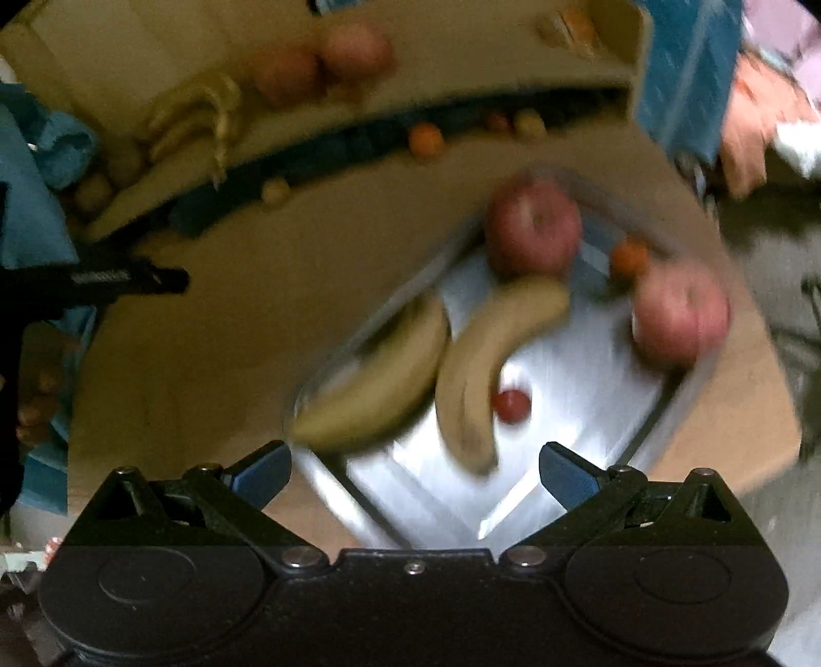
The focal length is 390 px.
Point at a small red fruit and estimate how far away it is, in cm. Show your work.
Position in the image: (512, 405)
Edges: (493, 411), (531, 400)
Span in the image = sqrt((531 - 493)**2 + (411 - 400)**2) = 40 px
Physical span ~ 2.4 cm
Distance from the camera = focal length * physical span / span in the image = 390 * 2.4 / 40 = 23.4 cm
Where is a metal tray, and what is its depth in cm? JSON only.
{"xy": [580, 405], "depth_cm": 23.2}
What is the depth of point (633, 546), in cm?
5.2
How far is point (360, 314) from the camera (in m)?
0.29
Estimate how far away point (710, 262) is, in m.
0.24
